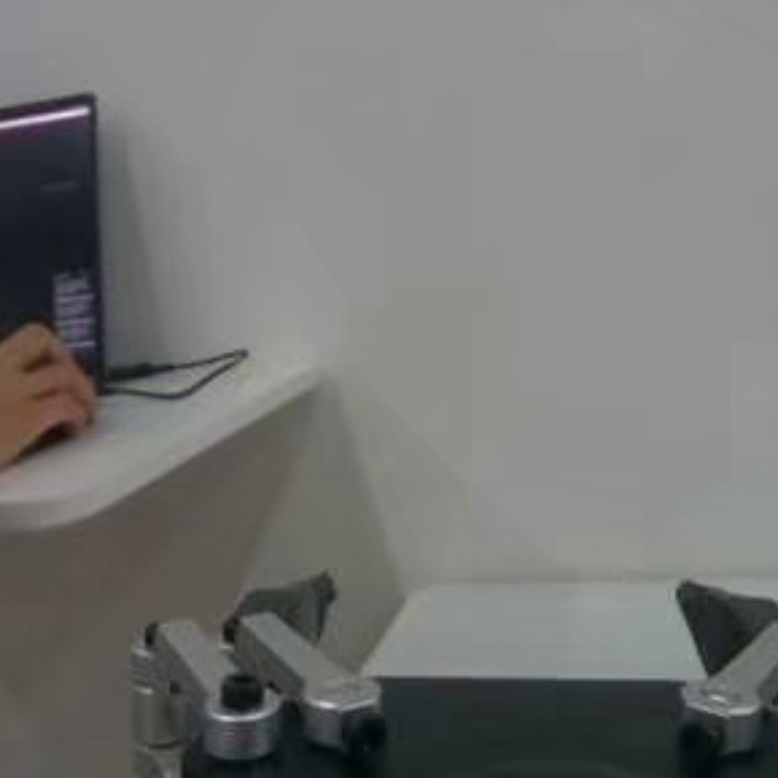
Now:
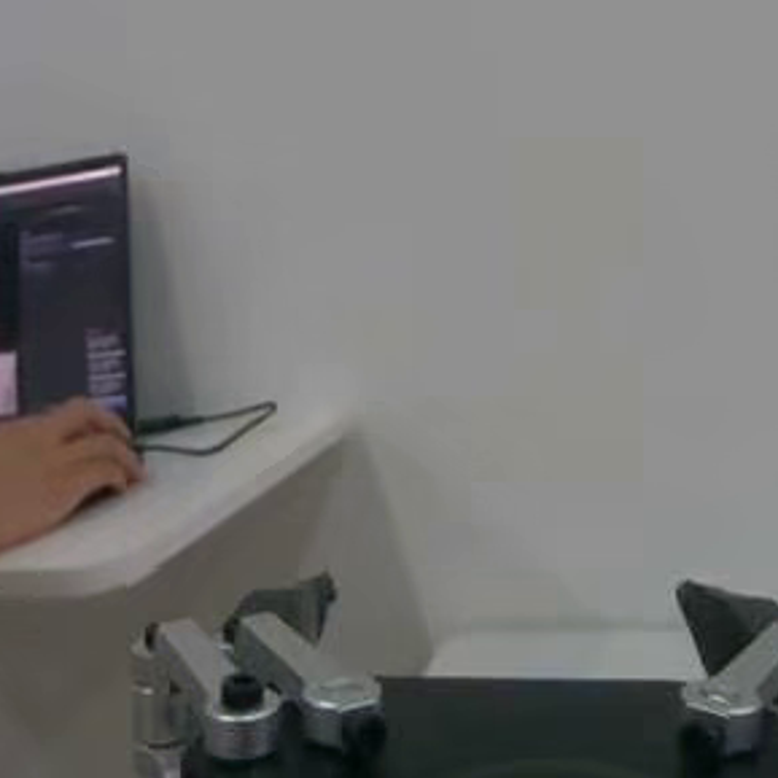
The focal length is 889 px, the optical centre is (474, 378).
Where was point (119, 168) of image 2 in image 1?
[88, 108]
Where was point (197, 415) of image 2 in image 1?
[169, 363]
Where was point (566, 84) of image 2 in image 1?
[544, 26]
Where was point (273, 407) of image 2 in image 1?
[244, 355]
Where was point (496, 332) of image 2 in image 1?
[470, 280]
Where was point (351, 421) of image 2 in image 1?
[321, 371]
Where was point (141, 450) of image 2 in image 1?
[107, 393]
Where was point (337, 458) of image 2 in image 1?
[308, 409]
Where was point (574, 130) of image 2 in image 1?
[551, 74]
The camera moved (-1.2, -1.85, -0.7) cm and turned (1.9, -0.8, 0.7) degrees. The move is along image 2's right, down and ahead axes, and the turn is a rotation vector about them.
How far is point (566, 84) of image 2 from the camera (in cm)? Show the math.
Match in image 1: (544, 26)
Lens distortion: small
Without the rotation = (544, 26) rotated by (-1.9, 0.8, -0.7) degrees = (551, 58)
Parallax in y = 58 - 84 = -26 px
Pixels from centre = 58 - 378 = -320 px
Depth = (focal length * move down - pixels from centre * move ahead) / parallax = (889 * (-1.85) - (-320) * (-0.7)) / (-26) = (-1644.65 - 224) / (-26) = -1868.65 / (-26) = 71.9 cm
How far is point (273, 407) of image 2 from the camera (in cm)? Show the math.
Match in image 1: (244, 355)
Lens distortion: small
Without the rotation = (244, 355) rotated by (-1.9, 0.8, -0.7) degrees = (257, 387)
Parallax in y = 387 - 407 = -20 px
Pixels from centre = 387 - 378 = 9 px
Depth = (focal length * move down - pixels from centre * move ahead) / parallax = (889 * (-1.85) - 9 * (-0.7)) / (-20) = (-1644.65 - (-6.3)) / (-20) = -1638.35 / (-20) = 81.9 cm
